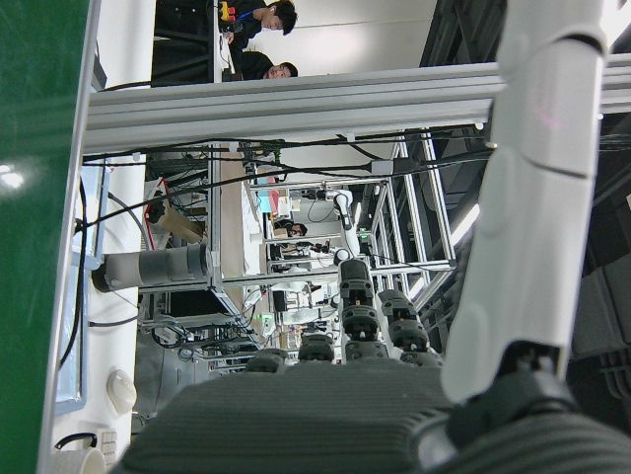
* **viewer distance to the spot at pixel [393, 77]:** 50.3 cm
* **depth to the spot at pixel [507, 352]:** 17.2 cm
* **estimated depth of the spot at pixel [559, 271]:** 17.0 cm
